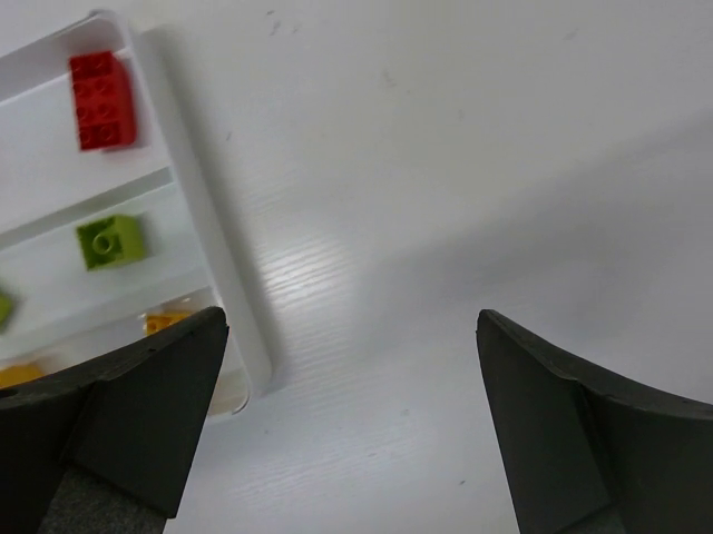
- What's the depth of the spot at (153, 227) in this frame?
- The spot at (153, 227) sits about 0.308 metres away.
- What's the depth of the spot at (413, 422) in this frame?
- The spot at (413, 422) sits about 0.299 metres away.
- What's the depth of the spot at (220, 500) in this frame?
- The spot at (220, 500) sits about 0.314 metres away.
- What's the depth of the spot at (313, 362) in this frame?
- The spot at (313, 362) sits about 0.304 metres away.
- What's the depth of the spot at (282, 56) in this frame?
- The spot at (282, 56) sits about 0.299 metres away.
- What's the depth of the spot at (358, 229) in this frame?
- The spot at (358, 229) sits about 0.298 metres away.
